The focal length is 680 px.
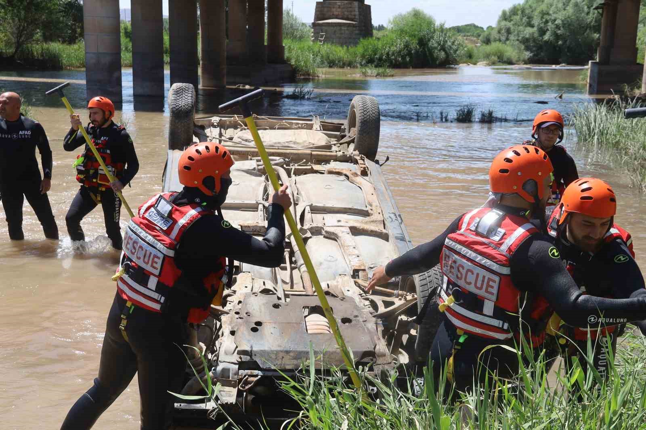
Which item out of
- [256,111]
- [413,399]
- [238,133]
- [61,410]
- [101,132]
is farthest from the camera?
[256,111]

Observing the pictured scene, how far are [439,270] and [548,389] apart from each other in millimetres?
1755

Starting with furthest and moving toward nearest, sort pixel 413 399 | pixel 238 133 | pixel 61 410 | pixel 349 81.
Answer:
1. pixel 349 81
2. pixel 238 133
3. pixel 61 410
4. pixel 413 399

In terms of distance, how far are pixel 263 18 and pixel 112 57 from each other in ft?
55.2

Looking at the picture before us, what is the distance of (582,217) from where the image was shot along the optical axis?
3.05 metres

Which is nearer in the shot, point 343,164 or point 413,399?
point 413,399

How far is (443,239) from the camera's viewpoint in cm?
322

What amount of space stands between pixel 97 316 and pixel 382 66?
144ft

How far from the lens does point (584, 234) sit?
3084 millimetres

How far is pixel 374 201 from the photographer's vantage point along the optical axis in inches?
243

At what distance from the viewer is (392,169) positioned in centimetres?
1271

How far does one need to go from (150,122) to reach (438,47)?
40.5 metres

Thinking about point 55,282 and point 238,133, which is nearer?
point 55,282

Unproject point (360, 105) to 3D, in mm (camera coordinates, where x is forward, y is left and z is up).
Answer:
(8352, -460, 1342)

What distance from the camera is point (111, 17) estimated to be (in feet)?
65.2

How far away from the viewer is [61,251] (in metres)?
7.14

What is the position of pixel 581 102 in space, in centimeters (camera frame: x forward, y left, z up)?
(2506, -946, 413)

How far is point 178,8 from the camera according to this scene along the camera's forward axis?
79.6 ft

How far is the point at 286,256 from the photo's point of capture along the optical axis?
5.11 meters

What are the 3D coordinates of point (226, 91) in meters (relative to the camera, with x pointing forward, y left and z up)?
(28.34, 4.00, 5.10)

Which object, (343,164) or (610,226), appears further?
(343,164)

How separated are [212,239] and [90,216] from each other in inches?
238

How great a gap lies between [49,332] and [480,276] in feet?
12.4
